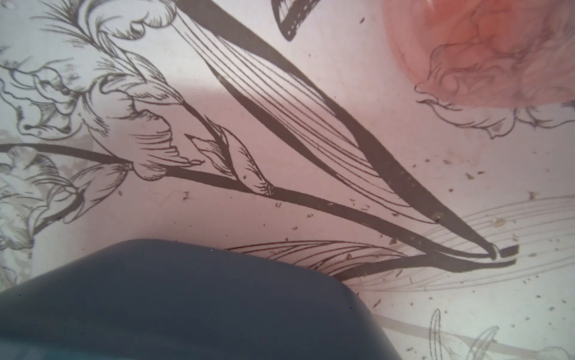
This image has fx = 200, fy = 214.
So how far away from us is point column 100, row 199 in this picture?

9.9 centimeters.

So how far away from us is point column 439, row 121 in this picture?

9.2 centimeters.

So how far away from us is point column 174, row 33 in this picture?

9.1 centimeters.

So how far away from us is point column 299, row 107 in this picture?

9.3 centimeters.

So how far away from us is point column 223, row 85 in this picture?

9.3 centimeters.

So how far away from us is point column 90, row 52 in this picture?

9.2 centimeters.

